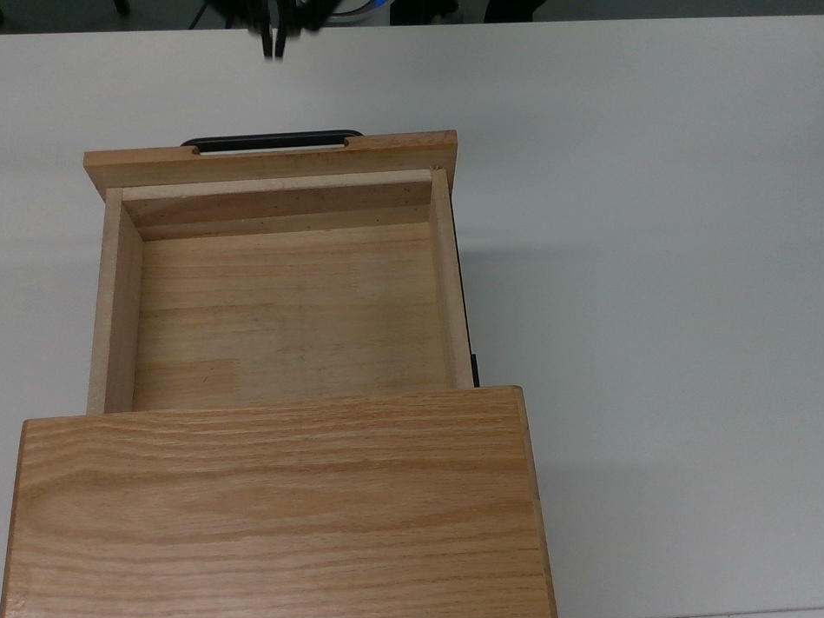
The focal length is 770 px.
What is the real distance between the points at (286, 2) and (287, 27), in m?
0.036
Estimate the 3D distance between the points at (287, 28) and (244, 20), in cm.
3.8
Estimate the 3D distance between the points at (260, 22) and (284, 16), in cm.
2.6
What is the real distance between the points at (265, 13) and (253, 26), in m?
0.017
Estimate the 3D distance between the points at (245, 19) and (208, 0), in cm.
3.7
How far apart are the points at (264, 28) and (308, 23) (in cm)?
3.9
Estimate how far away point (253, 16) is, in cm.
65.0
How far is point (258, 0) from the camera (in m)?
0.624
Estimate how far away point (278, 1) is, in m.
0.625
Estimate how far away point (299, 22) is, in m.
0.662
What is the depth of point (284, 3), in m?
0.627
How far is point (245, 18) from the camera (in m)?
0.658
